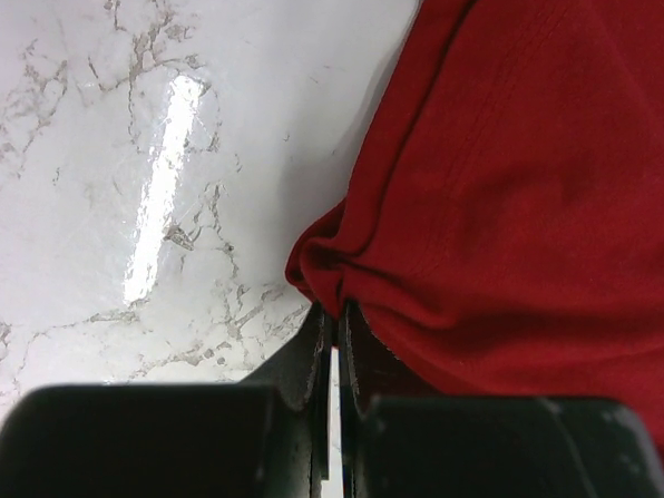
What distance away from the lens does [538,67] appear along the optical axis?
0.437 feet

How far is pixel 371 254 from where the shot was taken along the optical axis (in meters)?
0.148

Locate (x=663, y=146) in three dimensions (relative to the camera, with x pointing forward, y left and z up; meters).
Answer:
(0.143, -0.111, 0.034)

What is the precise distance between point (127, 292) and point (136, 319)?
11 mm

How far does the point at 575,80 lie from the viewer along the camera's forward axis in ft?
0.444

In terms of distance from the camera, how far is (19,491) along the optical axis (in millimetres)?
29

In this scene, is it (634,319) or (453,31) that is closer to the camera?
(453,31)

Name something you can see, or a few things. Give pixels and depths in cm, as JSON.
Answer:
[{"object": "red fabric", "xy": [513, 208], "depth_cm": 14.6}]

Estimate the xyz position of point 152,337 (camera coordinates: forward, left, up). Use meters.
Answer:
(0.155, 0.064, -0.031)

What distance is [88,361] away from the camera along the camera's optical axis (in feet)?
0.510

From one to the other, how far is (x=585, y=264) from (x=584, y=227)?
0.047 feet

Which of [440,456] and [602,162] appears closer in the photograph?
[440,456]

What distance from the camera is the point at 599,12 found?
12.9cm

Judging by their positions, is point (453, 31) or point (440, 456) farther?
point (453, 31)

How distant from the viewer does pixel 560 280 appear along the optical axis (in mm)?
156

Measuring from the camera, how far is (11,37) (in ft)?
0.388

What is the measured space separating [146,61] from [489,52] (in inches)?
3.96

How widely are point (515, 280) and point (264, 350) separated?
0.310 feet
